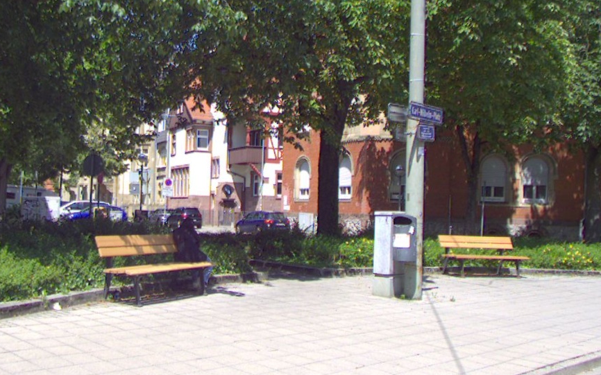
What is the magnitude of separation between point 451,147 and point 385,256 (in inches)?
1090

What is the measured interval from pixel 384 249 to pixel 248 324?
428cm

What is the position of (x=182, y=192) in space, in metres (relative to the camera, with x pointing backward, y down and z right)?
(-62.60, 0.37, -10.73)

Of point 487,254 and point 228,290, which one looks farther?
point 487,254

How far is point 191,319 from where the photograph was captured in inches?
302

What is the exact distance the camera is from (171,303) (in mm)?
8665

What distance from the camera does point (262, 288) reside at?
10.8m

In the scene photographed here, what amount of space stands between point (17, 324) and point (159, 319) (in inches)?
64.3

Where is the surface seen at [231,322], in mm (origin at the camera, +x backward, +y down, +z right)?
(-7731, 1463, -776)

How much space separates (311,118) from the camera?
17.2m

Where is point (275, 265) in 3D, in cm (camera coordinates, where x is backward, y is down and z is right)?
(-1526, 164, -58)

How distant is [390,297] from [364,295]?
428mm

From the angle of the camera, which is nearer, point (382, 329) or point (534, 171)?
point (382, 329)

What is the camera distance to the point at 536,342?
327 inches

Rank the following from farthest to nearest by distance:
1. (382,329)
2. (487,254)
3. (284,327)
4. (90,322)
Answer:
(487,254) → (382,329) → (284,327) → (90,322)

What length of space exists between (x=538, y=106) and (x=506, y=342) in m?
10.3

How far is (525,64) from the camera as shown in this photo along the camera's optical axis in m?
17.2

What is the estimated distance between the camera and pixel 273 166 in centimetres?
5626

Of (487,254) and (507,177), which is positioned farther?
(507,177)

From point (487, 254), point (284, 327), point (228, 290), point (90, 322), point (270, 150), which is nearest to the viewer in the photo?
point (90, 322)

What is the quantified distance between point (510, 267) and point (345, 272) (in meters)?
4.77

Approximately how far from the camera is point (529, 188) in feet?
128

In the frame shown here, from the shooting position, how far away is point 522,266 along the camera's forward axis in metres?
16.5
